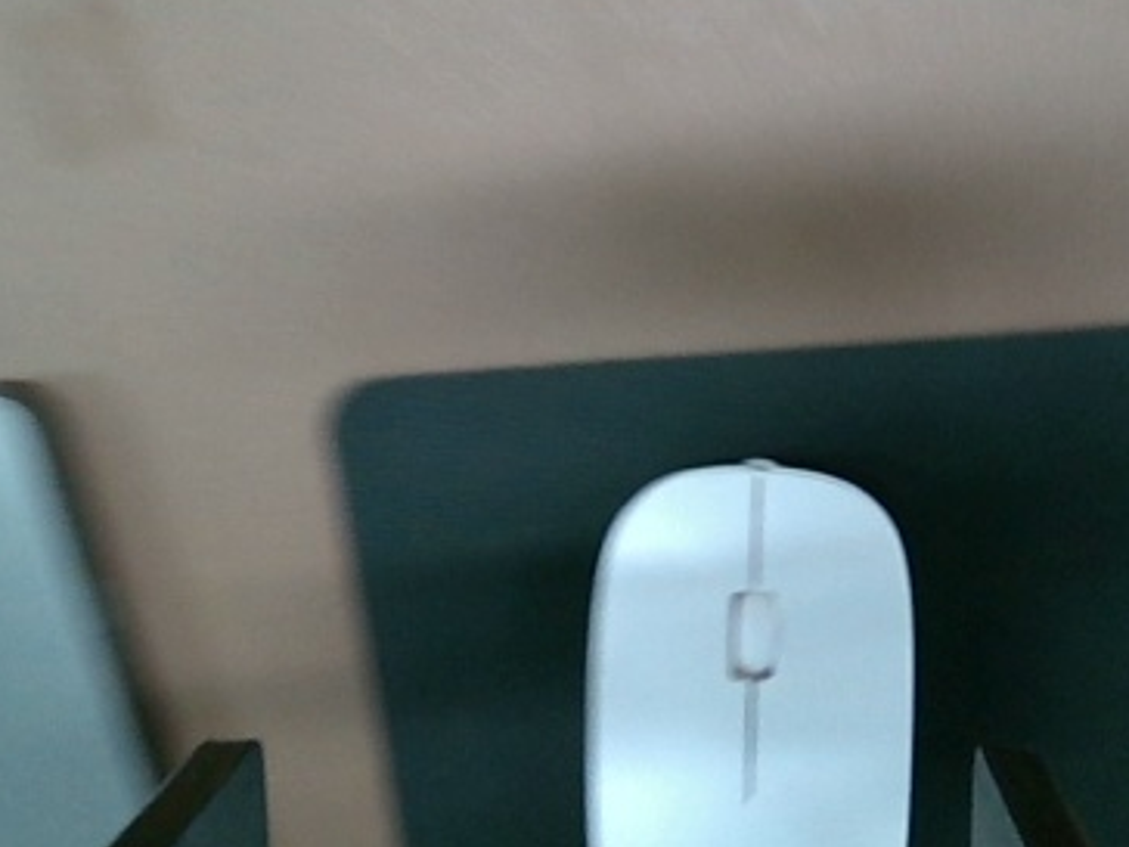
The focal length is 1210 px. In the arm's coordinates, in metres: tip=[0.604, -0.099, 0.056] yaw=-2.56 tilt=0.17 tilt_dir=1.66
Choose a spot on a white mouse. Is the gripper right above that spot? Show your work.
White mouse: pixel (755, 634)
Going straight down, the gripper lands at: (664, 596)
Offset right in the image ≈ 0.016 m
Offset up in the image ≈ -0.006 m
Image right, in the arm's axes = (cos(yaw), sin(yaw)) = (cos(-2.56), sin(-2.56)) = (-0.836, -0.549)
Image up, in the arm's axes = (-sin(yaw), cos(yaw)) = (0.549, -0.836)
Move = offset right * image right + offset up * image up = 0.016 * (-0.836, -0.549) + (-0.006) * (0.549, -0.836) = (-0.017, -0.004) m
New position = tip + move = (0.604, -0.099) + (-0.017, -0.004) = (0.587, -0.103) m
Length of the move = sqrt((-0.017)^2 + (-0.004)^2) = 0.017 m
Lined up (within 0.02 m)? 0.017 < 0.02, so yes
